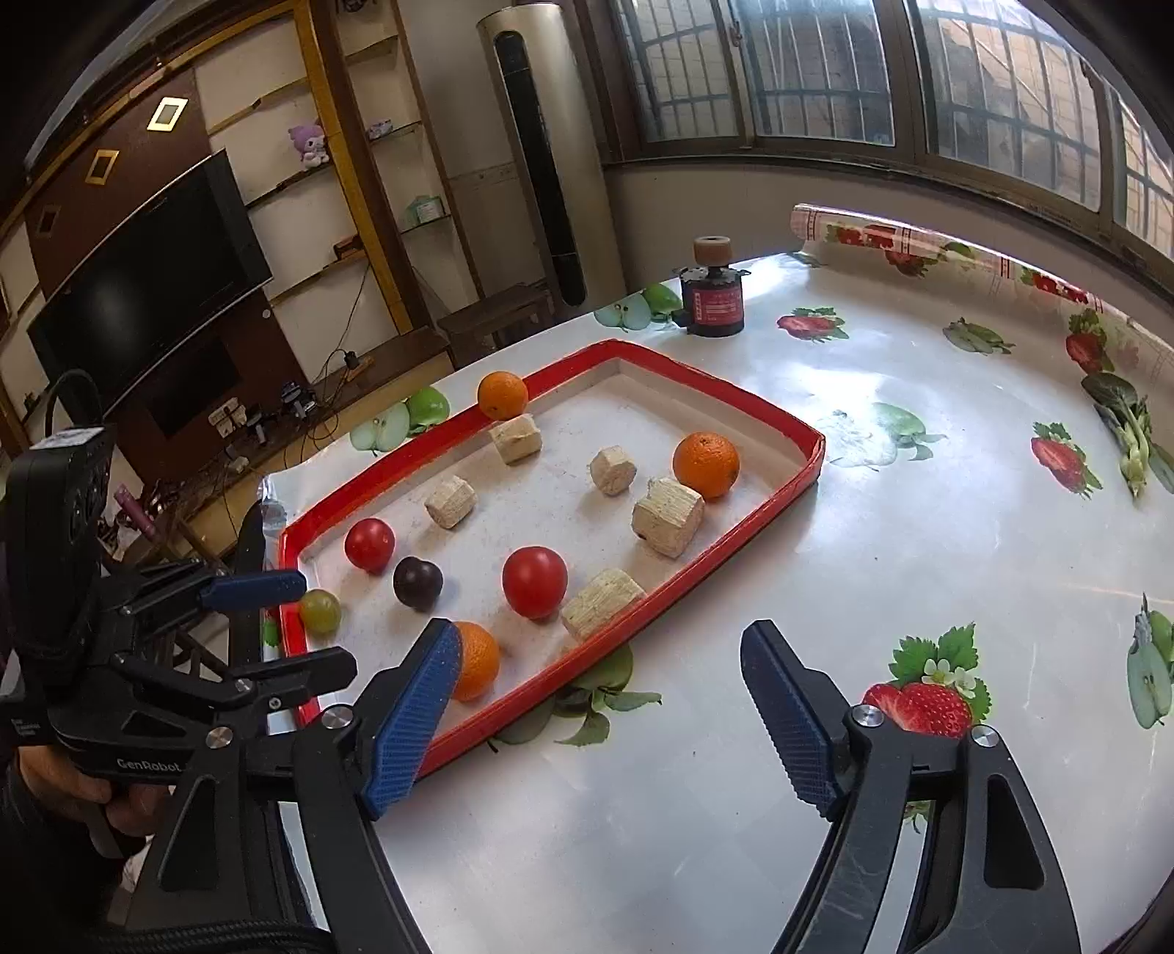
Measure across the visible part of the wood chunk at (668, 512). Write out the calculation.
Actual size ≈ 3.2 cm
Edges: (649, 544), (684, 486)
Size in pixels = √((684 − 649)² + (544 − 486)²) = 68 px
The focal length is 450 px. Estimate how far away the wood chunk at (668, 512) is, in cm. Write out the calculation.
Distance = focal length × actual size / size in pixels = 450 × 3.2 / 68 = 21.2 cm
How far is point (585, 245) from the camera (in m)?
1.743
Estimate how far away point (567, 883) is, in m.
0.126
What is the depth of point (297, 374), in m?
1.677
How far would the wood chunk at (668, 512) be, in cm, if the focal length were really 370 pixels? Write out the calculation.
Distance = focal length × actual size / size in pixels = 370 × 3.2 / 68 = 17.4 cm
